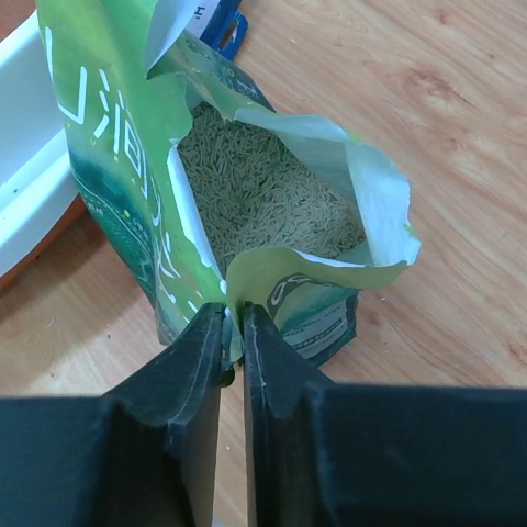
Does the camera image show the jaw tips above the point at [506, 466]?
Yes.
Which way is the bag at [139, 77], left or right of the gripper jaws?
To bring the tool in line with the bag at [139, 77], nudge it left.
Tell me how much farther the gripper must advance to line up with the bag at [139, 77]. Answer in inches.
In the gripper's forward direction, the gap from the tips to the bag at [139, 77] measures 3 inches.
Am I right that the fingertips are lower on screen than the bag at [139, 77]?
Yes.
